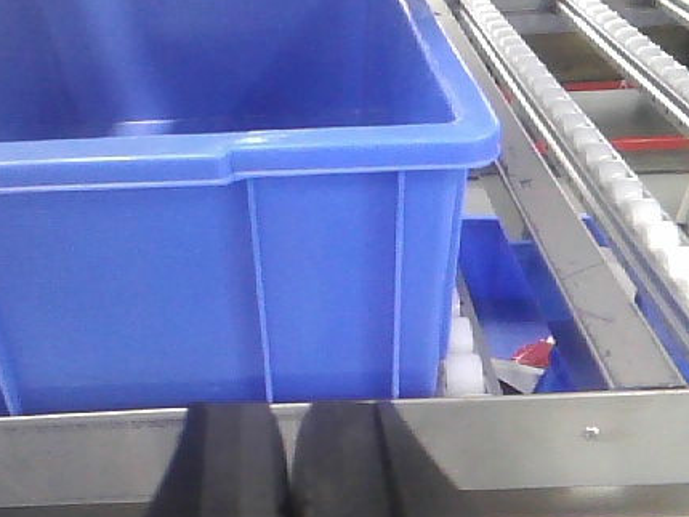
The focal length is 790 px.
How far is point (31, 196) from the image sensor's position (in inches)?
13.09

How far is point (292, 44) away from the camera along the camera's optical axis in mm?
758

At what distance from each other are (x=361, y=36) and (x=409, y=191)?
445 mm

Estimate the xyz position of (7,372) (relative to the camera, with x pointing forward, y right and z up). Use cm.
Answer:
(39.2, -17.0, -5.7)

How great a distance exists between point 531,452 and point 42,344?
26.0 centimetres

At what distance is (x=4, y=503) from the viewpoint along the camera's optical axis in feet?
1.318

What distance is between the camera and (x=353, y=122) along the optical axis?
2.552 ft

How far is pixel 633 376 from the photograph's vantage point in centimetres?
42.4

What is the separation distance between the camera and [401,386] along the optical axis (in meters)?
0.416

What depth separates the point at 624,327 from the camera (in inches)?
18.03

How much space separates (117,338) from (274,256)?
92 mm

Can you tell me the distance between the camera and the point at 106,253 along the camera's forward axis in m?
0.356

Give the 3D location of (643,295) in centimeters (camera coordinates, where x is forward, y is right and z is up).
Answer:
(58.6, 21.2, -2.6)

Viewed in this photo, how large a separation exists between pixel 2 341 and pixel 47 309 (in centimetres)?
3.2

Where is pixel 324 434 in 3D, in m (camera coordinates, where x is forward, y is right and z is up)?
(0.106, -0.003, -0.023)

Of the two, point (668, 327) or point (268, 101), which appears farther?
point (268, 101)

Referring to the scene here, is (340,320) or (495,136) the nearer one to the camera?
(495,136)

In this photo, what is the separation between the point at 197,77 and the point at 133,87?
64mm

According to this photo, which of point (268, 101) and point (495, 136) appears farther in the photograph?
point (268, 101)

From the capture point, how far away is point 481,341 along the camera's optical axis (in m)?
0.495

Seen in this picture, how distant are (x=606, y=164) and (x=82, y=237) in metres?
0.491

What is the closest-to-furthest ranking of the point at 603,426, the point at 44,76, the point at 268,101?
the point at 603,426, the point at 44,76, the point at 268,101

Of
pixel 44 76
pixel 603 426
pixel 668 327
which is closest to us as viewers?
pixel 603 426
